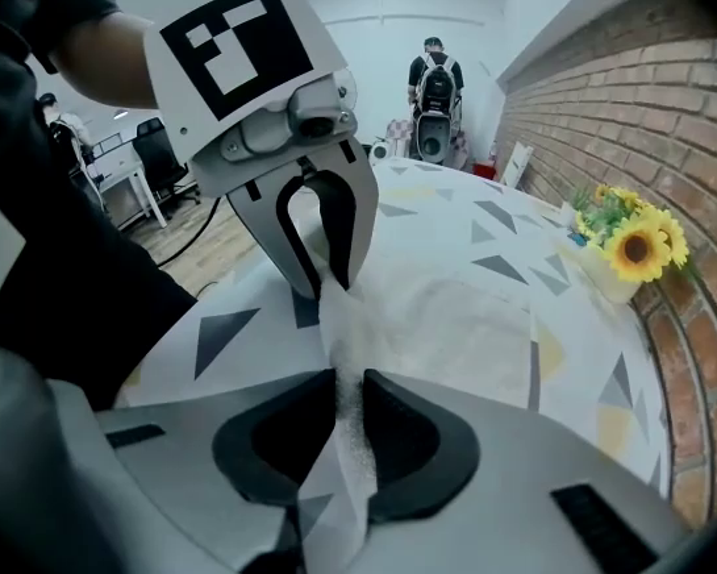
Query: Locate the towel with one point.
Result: 457,313
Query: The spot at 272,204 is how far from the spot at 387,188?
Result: 309 mm
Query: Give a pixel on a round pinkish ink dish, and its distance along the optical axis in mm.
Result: I don't see a round pinkish ink dish.
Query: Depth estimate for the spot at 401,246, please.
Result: 241 mm
